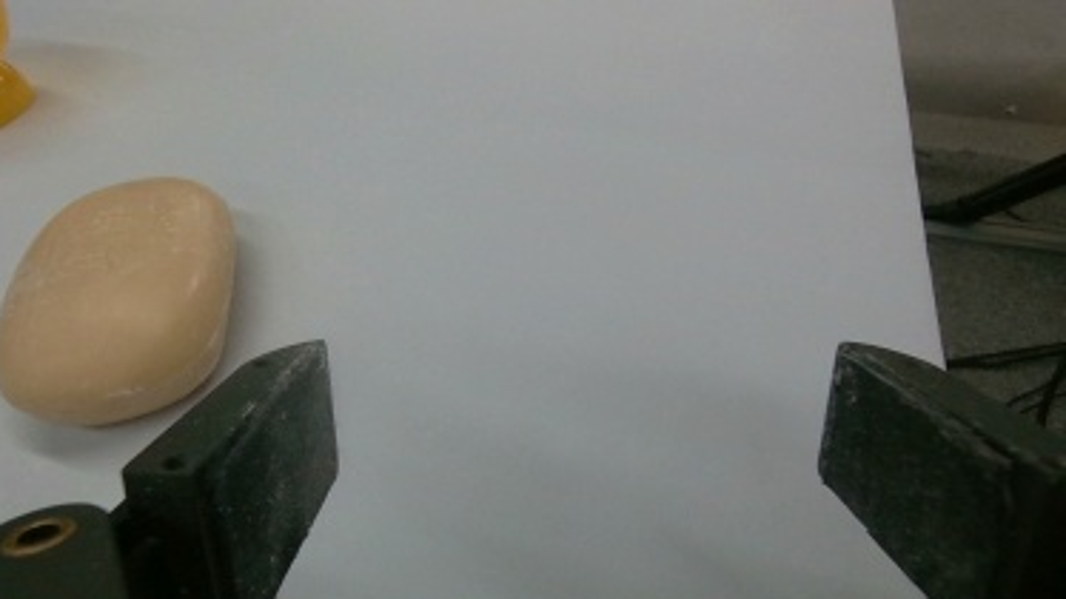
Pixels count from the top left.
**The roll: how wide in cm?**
To grasp the roll, the gripper must open about 6 cm.

